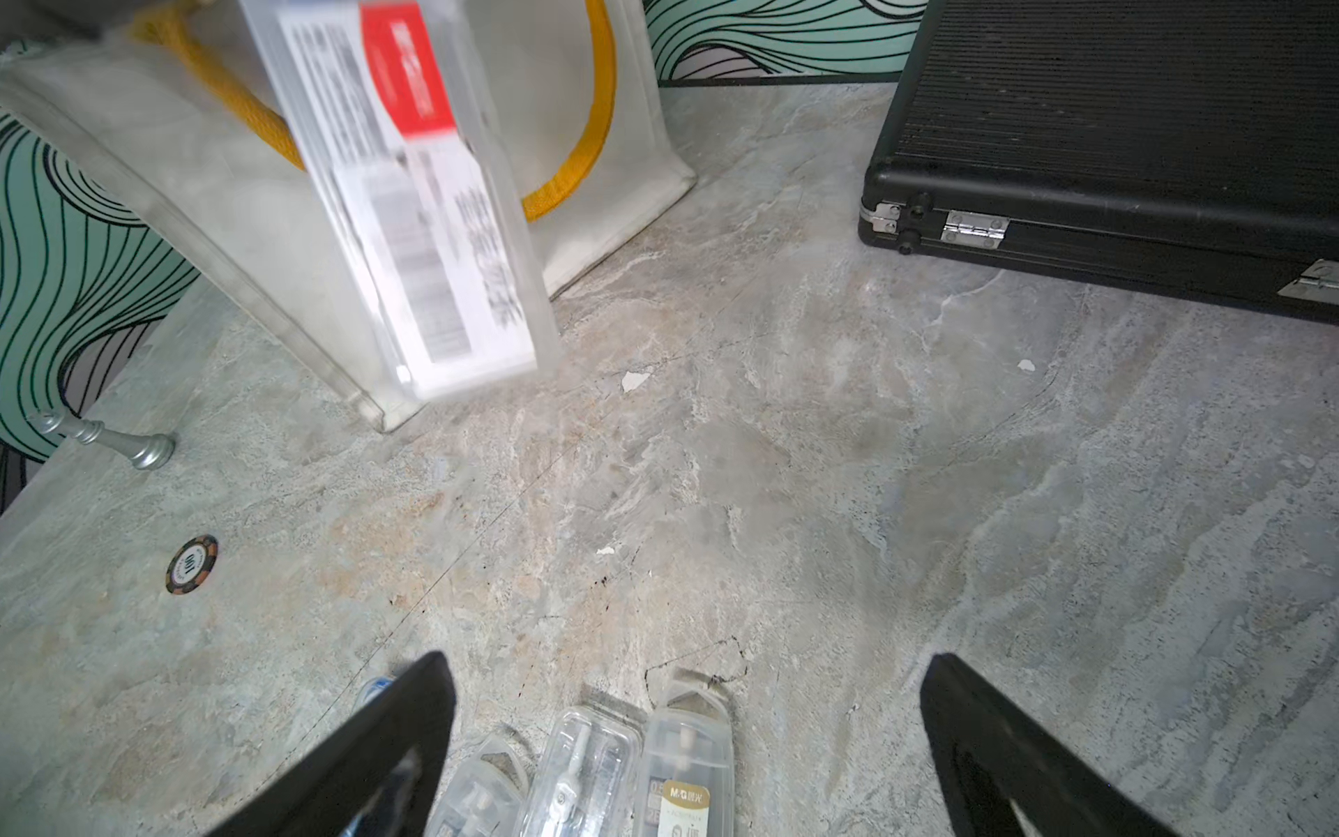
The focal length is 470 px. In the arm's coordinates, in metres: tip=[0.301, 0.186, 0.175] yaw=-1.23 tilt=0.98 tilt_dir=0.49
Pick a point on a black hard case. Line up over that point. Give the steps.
Black hard case: at (1137, 126)
Where the gripper would land: (754, 687)
Offset right in the image ≈ 0.231 m
Offset up in the image ≈ 0.254 m
Image right, in the arm's axes = (cos(yaw), sin(yaw)) = (cos(-1.23), sin(-1.23)) = (0.334, -0.942)
Image up, in the arm's axes = (-sin(yaw), cos(yaw)) = (0.942, 0.334)
Move = offset right * image right + offset up * image up = 0.231 * (0.334, -0.942) + 0.254 * (0.942, 0.334) = (0.316, -0.133) m
Target = tip + move = (0.301, 0.186) + (0.316, -0.133) = (0.617, 0.053) m
Distance to move = sqrt(0.316^2 + (-0.133)^2) = 0.343 m
Lined up before the move (within 0.02 m)? 0.343 >= 0.02, so no
